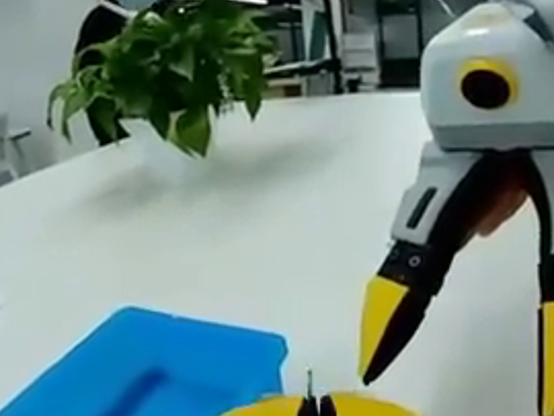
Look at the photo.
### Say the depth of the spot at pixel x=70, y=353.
8.8 inches

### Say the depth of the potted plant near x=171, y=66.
23.0 inches

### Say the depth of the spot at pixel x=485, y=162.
7.9 inches

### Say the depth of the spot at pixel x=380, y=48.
220.0 inches

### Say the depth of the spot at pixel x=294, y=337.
12.2 inches

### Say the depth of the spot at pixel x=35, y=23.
103.0 inches

